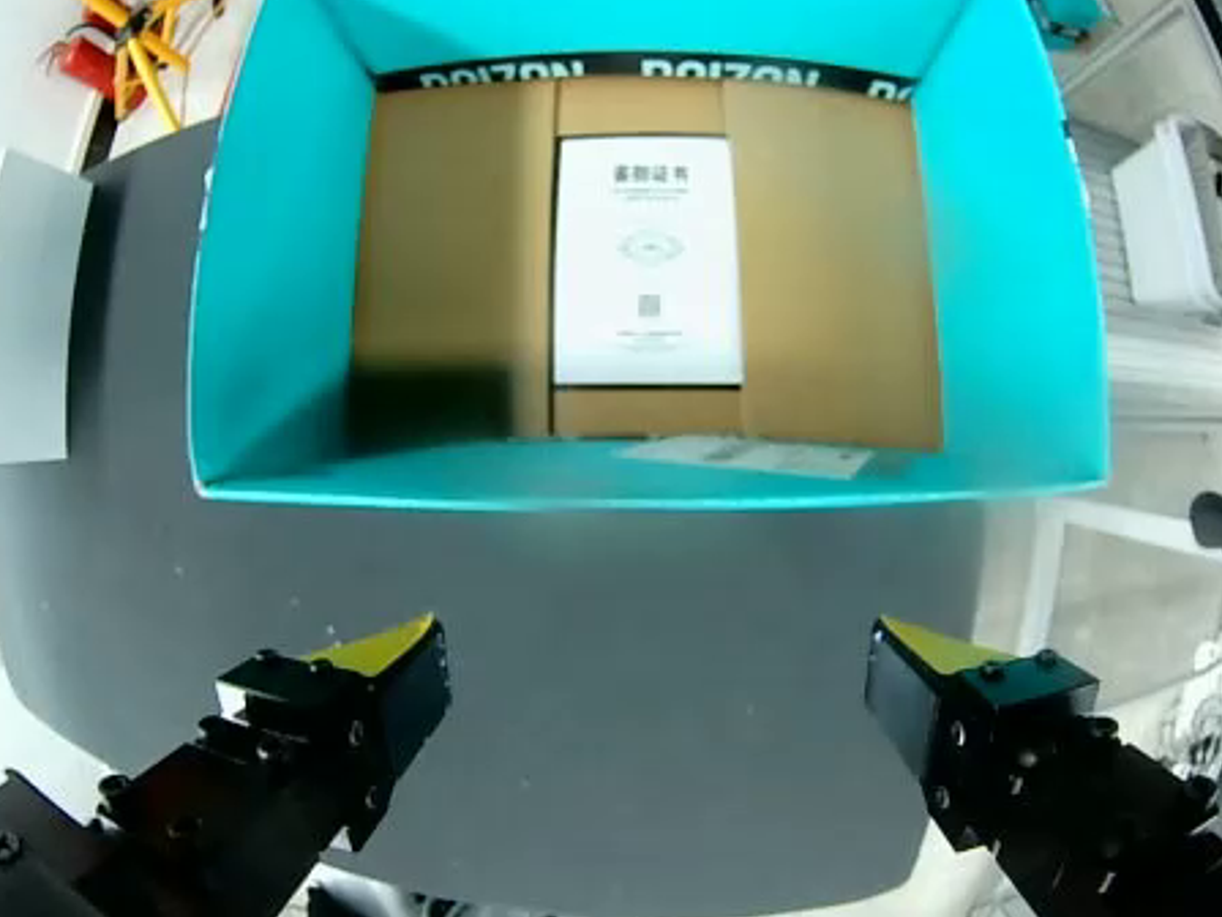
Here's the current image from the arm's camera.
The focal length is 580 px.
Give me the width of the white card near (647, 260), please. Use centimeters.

~11.3 centimeters

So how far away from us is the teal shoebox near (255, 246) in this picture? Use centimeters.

~22.6 centimeters

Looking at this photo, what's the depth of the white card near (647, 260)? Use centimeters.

~34.5 centimeters

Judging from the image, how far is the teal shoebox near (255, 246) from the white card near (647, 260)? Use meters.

~0.229 meters

